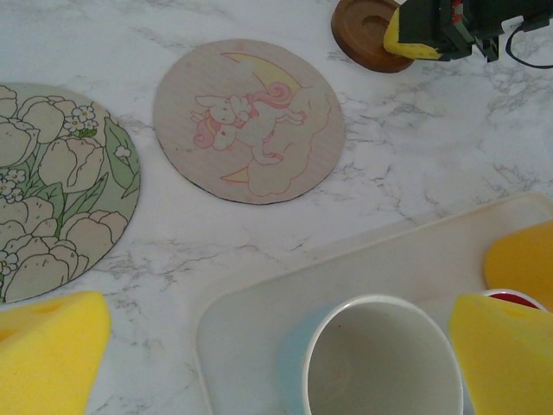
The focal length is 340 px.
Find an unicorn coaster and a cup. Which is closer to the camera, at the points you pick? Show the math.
Unicorn coaster: pixel (251, 121), depth ~ 31.4 cm
Cup: pixel (371, 367), depth ~ 22.6 cm
Compare the depths: 22.6 < 31.4
Closer: cup
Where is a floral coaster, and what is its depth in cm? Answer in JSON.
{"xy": [52, 190], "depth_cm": 25.4}
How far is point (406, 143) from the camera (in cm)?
34.7
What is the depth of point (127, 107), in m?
0.294
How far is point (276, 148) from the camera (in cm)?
30.9
